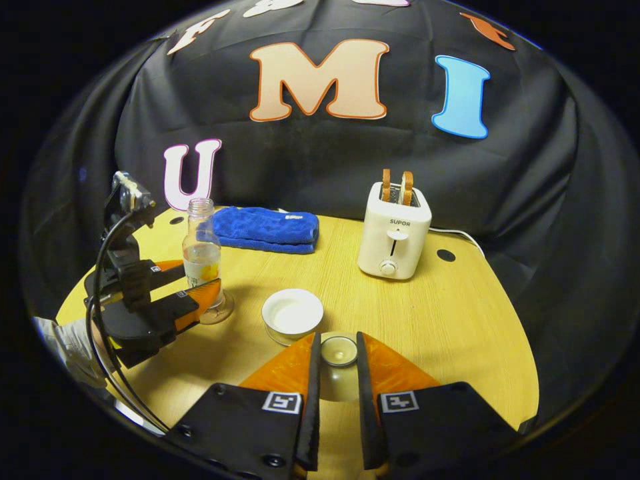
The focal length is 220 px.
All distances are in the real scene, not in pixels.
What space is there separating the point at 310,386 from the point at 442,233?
2.202 feet

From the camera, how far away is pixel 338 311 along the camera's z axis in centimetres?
35.8

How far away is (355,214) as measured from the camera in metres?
0.67

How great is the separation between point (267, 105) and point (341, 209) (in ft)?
1.46

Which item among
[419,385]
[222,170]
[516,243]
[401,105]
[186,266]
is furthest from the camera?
[222,170]

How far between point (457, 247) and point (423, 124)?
414 mm

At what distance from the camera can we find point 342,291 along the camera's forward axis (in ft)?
1.34

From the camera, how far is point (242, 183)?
694mm

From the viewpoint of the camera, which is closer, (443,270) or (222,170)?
(443,270)

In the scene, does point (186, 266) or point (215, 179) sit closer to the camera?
point (186, 266)

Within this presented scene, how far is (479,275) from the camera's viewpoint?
1.390 feet

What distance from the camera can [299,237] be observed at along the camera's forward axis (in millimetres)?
520

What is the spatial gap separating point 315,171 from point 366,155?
16.6cm

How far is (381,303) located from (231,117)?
72.7 cm

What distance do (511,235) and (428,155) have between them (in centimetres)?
40.3

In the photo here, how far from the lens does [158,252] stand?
0.50m

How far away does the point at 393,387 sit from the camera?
72 millimetres

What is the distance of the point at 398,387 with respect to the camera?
0.07 meters

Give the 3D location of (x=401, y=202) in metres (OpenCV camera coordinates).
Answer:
(0.174, -0.093, 0.433)

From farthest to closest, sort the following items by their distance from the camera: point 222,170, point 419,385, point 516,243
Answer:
point 222,170 → point 516,243 → point 419,385

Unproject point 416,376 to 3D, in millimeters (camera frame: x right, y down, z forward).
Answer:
(45, 76, 77)

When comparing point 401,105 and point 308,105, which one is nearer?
point 401,105

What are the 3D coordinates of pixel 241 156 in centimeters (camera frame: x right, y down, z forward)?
(-26.4, -31.2, 63.0)
